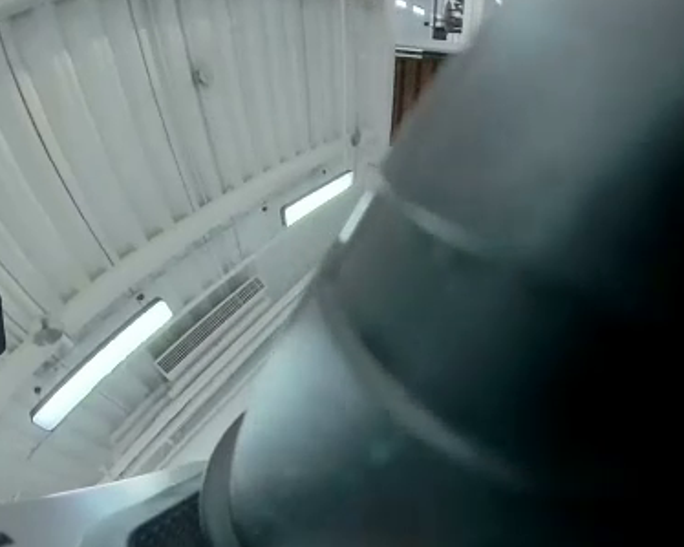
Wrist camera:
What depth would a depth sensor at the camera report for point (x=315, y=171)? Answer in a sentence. Along the camera's viewing axis, point (x=315, y=171) is 315 cm out.
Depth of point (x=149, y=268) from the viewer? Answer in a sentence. The distance between the lens and point (x=149, y=268) is 164 cm.
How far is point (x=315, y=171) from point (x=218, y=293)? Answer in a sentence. In the real scene, point (x=315, y=171) and point (x=218, y=293) are separated by 175 cm, point to point.
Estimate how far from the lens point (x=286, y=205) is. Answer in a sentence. From where the picture was taken, point (x=286, y=205) is about 242 cm away.
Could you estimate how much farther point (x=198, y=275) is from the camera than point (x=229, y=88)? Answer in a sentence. Point (x=198, y=275) is farther from the camera than point (x=229, y=88) by 35 cm.
